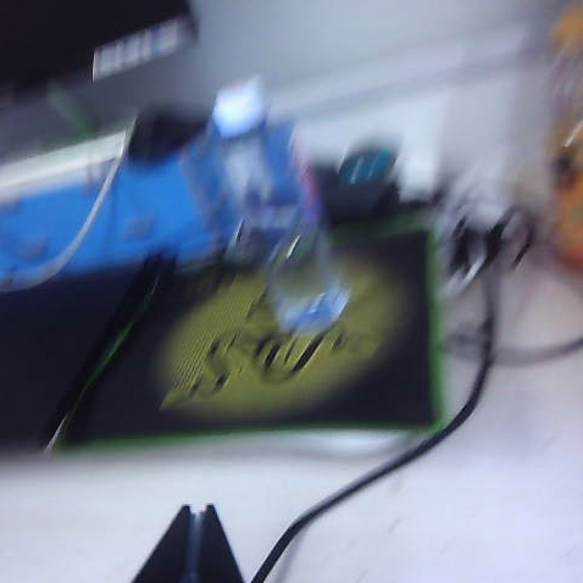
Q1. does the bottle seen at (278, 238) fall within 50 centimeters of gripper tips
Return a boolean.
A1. true

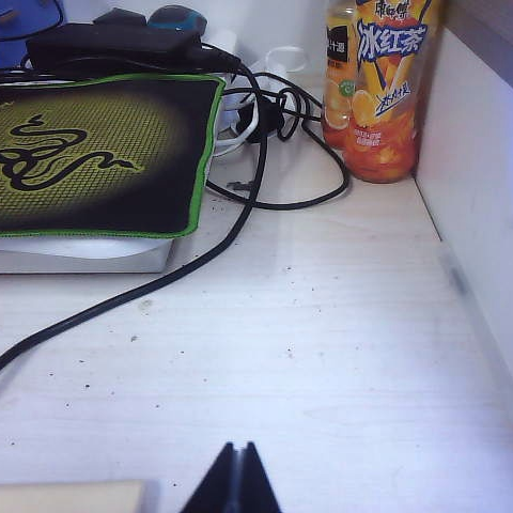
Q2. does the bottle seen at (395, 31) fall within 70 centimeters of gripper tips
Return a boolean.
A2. true

